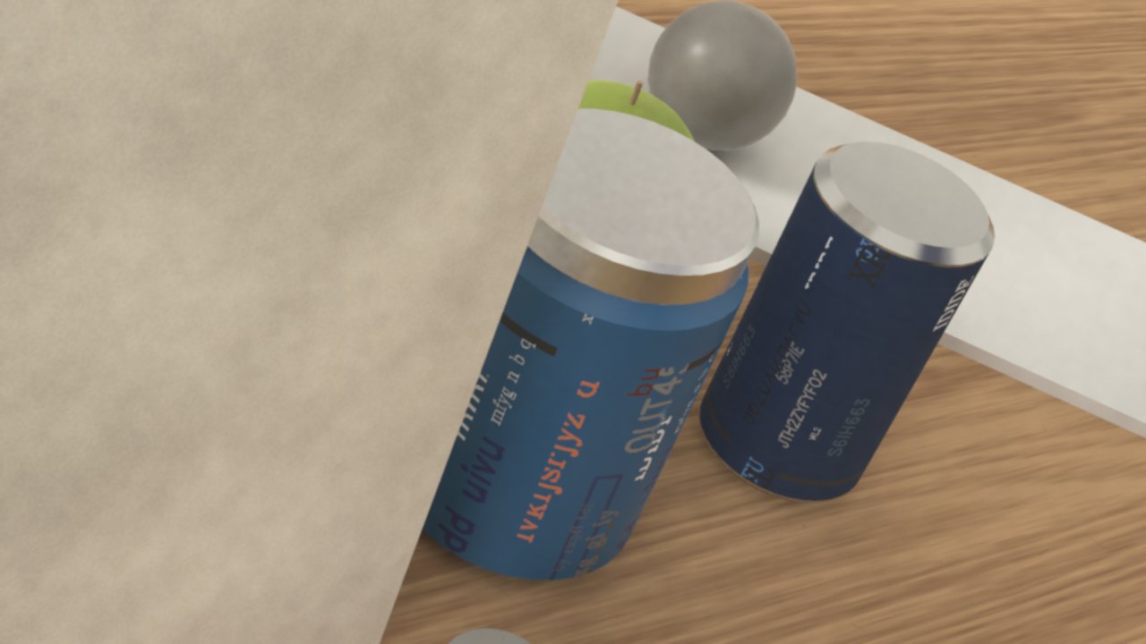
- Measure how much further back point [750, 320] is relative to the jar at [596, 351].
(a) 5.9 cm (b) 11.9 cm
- (b) 11.9 cm
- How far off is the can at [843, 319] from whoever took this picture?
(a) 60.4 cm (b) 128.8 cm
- (a) 60.4 cm
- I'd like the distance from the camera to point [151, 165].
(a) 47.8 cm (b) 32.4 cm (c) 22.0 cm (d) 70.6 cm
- (b) 32.4 cm
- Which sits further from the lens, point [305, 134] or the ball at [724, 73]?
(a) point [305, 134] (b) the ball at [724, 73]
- (b) the ball at [724, 73]
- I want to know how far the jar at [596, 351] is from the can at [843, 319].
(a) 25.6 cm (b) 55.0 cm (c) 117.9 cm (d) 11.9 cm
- (d) 11.9 cm
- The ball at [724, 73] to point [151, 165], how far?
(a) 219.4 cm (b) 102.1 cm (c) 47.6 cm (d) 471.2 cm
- (c) 47.6 cm
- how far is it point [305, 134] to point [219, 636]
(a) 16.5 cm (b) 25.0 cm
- (a) 16.5 cm
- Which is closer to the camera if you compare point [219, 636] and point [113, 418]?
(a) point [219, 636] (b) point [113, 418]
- (b) point [113, 418]
